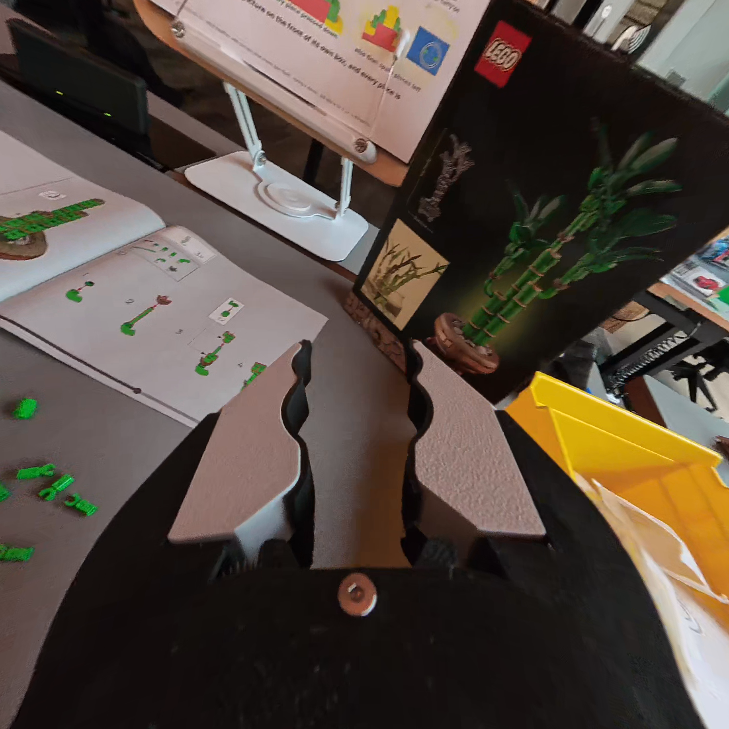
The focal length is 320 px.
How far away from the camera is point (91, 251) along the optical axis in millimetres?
275

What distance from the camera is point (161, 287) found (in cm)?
28.2

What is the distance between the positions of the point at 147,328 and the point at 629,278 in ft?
1.14

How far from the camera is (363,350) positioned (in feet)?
1.13

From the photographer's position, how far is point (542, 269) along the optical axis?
23.6 cm

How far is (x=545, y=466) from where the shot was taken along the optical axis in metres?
0.08

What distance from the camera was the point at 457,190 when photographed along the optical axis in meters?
0.25

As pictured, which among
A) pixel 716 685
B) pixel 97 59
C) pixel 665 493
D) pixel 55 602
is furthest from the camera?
pixel 97 59

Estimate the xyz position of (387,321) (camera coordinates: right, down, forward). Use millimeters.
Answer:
(24, -44, 338)

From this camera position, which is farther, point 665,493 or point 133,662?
point 665,493

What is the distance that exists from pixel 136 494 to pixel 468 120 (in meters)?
0.28

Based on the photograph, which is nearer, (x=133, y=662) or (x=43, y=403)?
(x=133, y=662)

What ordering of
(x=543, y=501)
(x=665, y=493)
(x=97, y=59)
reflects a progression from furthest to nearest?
(x=97, y=59)
(x=665, y=493)
(x=543, y=501)

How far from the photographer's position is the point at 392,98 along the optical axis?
0.992ft

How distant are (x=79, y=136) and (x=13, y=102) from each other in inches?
2.84

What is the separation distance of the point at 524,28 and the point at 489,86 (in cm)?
3.0

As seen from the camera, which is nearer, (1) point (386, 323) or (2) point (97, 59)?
(1) point (386, 323)

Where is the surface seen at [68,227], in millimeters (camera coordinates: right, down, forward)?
(-252, -115, 274)

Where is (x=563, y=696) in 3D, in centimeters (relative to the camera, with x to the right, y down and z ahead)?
(2.5, 4.2, 4.0)

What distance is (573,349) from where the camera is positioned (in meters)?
0.50

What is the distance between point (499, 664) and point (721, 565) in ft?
1.23

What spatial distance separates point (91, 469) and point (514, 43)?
362 millimetres

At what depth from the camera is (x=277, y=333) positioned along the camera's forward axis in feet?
1.01
